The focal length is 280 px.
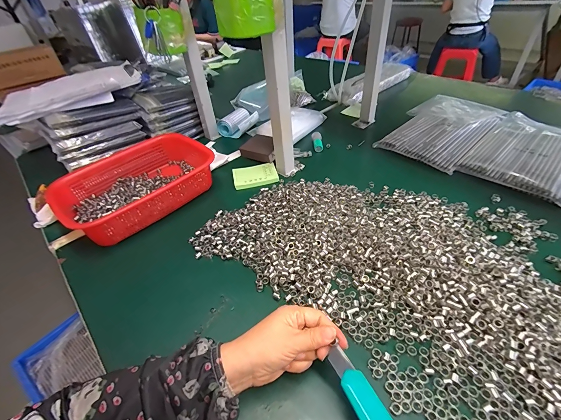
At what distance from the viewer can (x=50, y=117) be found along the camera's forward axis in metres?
0.595

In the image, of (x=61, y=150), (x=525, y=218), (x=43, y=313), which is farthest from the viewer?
(x=43, y=313)

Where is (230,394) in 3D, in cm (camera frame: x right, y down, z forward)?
(-4.9, 18.1, 27.6)

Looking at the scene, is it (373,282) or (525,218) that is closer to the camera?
(373,282)

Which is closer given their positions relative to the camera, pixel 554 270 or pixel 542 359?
pixel 542 359

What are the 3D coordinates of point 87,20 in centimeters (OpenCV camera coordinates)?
(-110.4, -108.7, 161.4)

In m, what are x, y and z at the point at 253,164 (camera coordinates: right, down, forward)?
(-0.063, -0.108, 0.667)

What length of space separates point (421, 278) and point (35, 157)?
1.144 metres

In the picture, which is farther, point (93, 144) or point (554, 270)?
point (93, 144)

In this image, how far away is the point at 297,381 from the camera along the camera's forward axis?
1.039 feet

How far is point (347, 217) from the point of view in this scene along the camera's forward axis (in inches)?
19.10

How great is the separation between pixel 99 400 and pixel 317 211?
371 millimetres

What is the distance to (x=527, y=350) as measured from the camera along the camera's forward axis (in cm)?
31.0

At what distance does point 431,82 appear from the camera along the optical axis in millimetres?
1067

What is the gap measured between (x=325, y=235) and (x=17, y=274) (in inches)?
74.86

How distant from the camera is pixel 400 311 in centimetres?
36.1

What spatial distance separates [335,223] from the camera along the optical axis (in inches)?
18.35

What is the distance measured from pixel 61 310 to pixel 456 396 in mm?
1800

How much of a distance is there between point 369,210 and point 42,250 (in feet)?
6.366

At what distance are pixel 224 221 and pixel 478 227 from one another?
432 mm

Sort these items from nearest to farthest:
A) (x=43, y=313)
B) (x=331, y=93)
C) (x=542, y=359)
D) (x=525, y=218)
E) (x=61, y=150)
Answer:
1. (x=542, y=359)
2. (x=525, y=218)
3. (x=61, y=150)
4. (x=331, y=93)
5. (x=43, y=313)

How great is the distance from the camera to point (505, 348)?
0.315m

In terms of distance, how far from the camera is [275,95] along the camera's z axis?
0.518m
